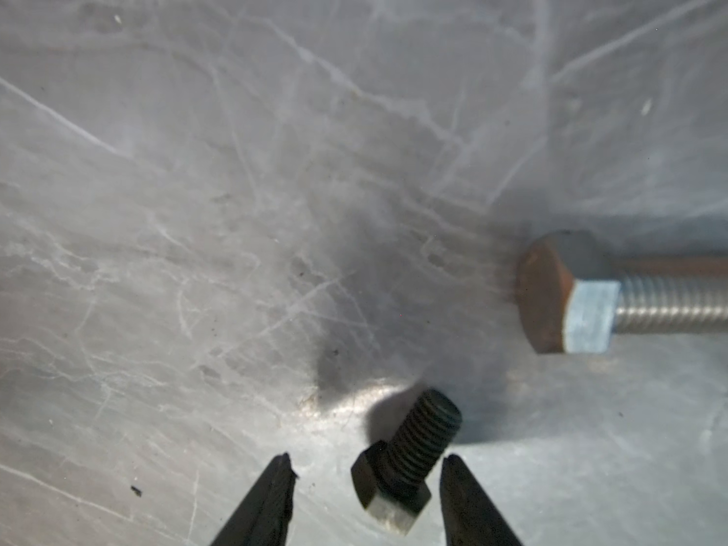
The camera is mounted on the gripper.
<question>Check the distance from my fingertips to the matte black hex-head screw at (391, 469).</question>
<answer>8 mm.</answer>
